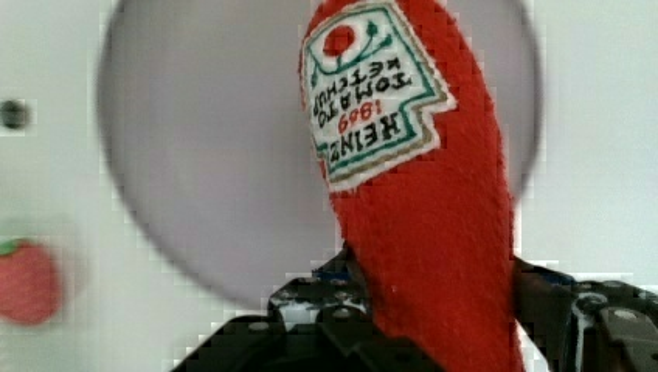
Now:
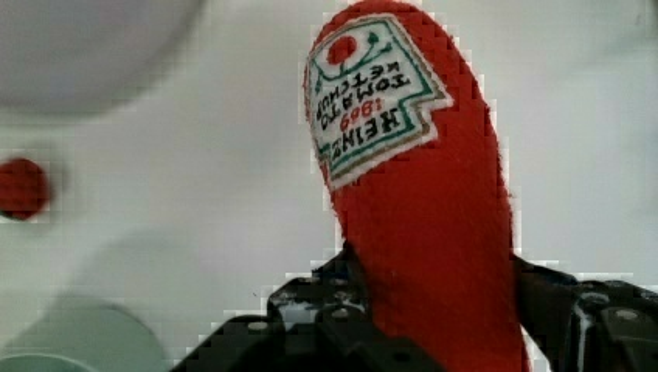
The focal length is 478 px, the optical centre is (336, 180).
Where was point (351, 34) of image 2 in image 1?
moved
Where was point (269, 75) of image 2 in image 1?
out of view
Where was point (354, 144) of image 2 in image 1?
moved
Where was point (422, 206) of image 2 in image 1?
moved
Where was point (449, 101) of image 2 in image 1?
moved
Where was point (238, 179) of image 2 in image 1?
out of view
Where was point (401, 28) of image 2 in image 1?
moved
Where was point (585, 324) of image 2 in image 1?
on the gripper
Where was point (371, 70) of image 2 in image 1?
moved
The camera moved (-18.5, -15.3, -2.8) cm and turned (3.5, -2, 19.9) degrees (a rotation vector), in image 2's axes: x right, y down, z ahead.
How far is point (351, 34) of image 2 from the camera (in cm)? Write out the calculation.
Match in image 1: it moved, so can't triangulate
Depth ≈ 16.4 cm
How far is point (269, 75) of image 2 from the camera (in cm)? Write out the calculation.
Match in image 1: out of view, so can't triangulate
Depth ≈ 32.2 cm
